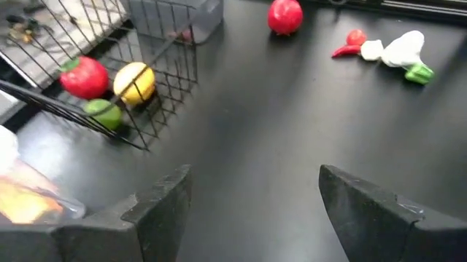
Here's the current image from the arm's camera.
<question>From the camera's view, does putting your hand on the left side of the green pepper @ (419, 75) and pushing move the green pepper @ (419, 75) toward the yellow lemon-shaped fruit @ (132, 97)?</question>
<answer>no</answer>
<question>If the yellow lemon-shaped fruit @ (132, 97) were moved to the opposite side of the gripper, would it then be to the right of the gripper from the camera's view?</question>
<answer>yes</answer>
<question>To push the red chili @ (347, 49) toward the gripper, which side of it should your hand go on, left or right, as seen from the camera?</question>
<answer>right</answer>
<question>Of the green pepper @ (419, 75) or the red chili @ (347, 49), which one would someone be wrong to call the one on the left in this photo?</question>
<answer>the green pepper</answer>
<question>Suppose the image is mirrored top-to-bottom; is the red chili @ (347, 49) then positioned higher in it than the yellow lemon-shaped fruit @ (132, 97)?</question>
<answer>no</answer>
